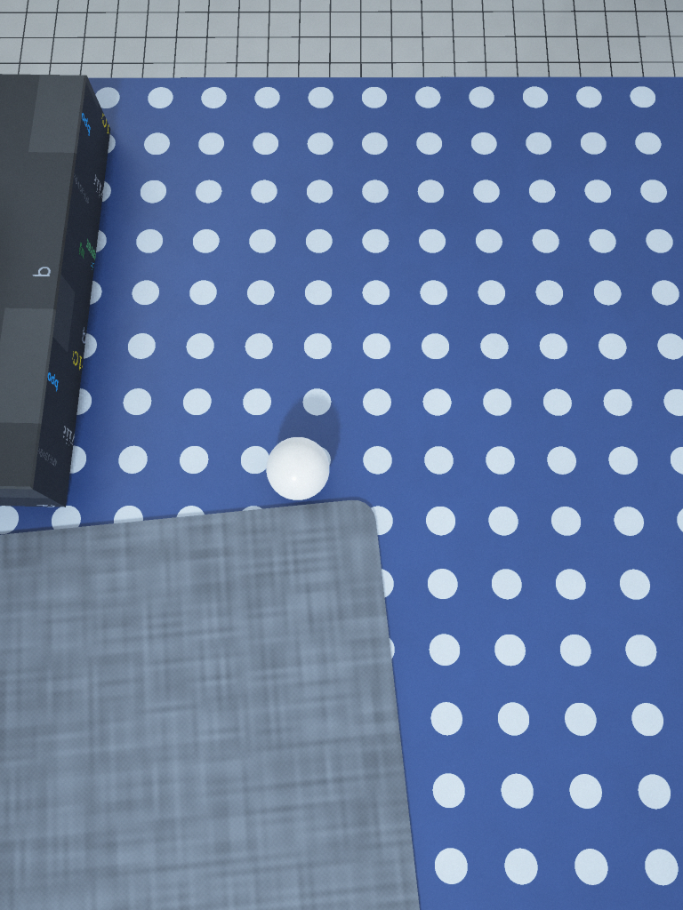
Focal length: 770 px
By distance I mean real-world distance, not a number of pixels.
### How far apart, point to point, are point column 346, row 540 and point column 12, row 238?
Around 0.180 metres.

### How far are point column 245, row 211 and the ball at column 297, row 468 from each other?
Approximately 0.132 metres.

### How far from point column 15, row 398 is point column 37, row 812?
Estimated: 0.154 metres.

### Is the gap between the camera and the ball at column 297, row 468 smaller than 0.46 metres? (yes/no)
Yes

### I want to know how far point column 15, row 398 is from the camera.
Its depth is about 0.289 metres.

